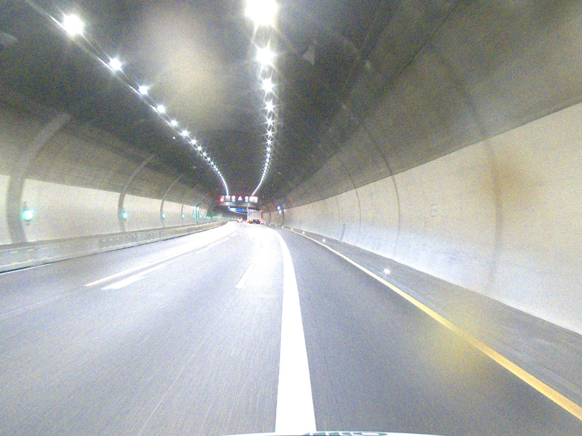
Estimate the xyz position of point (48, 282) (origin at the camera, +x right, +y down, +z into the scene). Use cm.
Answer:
(-543, 138, 1337)

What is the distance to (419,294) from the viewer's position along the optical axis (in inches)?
458

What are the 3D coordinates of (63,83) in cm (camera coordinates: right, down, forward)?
(-942, -534, 2463)

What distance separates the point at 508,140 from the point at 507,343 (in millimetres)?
4599

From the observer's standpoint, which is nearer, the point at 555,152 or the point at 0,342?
the point at 0,342

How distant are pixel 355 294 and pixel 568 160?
5056 millimetres

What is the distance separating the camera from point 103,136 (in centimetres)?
3455

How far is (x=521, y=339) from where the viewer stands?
24.6 feet

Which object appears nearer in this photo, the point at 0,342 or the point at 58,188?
the point at 0,342

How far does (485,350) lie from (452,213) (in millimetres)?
8095

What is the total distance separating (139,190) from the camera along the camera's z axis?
52860 millimetres

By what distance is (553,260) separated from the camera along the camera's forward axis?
9098 millimetres

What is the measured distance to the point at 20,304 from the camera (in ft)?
32.9

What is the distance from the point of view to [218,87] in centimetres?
3140

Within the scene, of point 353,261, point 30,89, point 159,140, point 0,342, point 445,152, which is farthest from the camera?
point 159,140

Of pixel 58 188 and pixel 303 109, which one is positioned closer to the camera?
pixel 303 109

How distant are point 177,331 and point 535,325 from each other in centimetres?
513

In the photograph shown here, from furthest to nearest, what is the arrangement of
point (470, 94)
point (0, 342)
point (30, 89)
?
point (30, 89) → point (470, 94) → point (0, 342)

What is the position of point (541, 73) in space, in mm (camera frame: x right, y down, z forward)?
(3662, -2017, 8458)

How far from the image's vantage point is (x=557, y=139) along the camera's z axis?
8776 mm

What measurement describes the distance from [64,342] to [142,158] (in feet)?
131

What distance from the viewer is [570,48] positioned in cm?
750

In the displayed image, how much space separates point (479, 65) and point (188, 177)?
64331 mm
